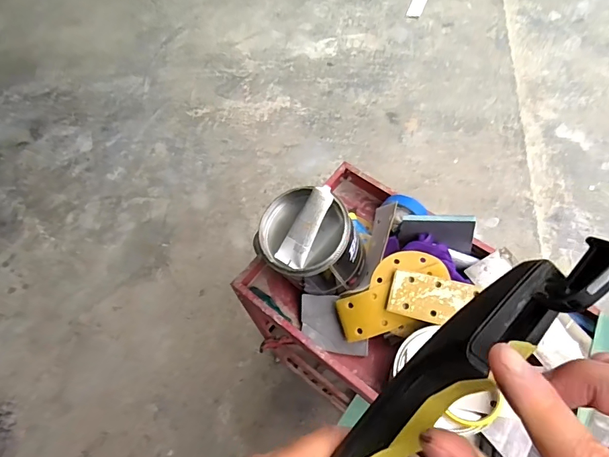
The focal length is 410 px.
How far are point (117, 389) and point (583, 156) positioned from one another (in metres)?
1.988

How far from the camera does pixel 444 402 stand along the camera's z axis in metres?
0.209

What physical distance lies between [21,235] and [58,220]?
0.146 metres

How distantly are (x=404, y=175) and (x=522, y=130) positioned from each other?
0.565 meters

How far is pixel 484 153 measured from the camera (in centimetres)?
169.7

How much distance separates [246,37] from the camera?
220.1 cm

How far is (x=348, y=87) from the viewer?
1.956 m

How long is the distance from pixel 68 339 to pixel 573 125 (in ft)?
7.205

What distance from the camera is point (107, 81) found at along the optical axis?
211.7 cm

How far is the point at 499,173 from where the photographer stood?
1.620m

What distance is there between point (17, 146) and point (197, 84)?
34.51 inches

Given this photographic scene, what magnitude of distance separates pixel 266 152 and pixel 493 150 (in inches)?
37.51

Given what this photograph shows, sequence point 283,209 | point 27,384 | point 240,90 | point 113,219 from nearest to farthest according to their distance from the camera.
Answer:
1. point 283,209
2. point 27,384
3. point 113,219
4. point 240,90

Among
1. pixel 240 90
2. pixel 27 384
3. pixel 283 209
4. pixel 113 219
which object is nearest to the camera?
pixel 283 209

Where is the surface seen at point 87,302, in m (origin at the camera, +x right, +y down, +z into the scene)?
(-0.826, 0.282, 1.576)

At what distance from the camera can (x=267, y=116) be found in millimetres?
1938

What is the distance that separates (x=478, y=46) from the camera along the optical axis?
2.046m

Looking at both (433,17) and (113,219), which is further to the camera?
(433,17)

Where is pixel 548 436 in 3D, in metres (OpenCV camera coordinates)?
(0.083, 0.071, 0.141)

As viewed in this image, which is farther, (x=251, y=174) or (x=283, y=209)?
(x=251, y=174)

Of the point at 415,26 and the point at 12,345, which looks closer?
the point at 12,345

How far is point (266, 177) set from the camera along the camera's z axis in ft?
5.721

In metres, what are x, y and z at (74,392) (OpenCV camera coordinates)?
(-0.776, 0.553, 1.400)
